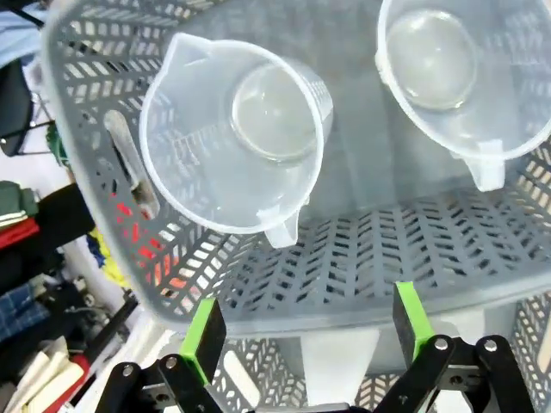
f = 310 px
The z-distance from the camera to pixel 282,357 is 364 mm.
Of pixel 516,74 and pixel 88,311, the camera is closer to pixel 516,74.
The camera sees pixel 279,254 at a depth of 244 mm.
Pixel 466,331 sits 231 mm from the camera.
